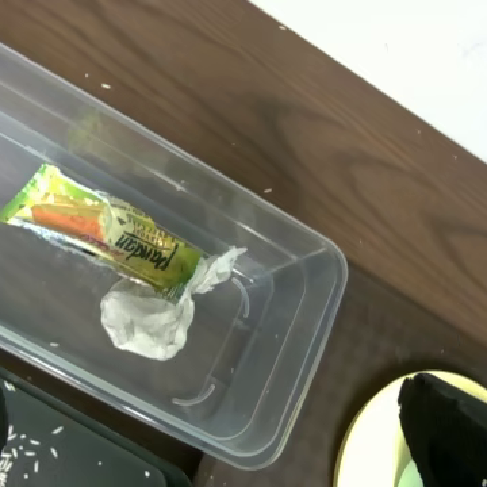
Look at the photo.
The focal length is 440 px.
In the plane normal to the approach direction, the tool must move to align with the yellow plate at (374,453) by 13.1 centimeters to the right and 21.3 centimeters down.
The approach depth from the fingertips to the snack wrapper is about 20.5 centimeters.
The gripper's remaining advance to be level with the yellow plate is 15.4 centimeters.
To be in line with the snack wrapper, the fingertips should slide 7.1 centimeters to the left.
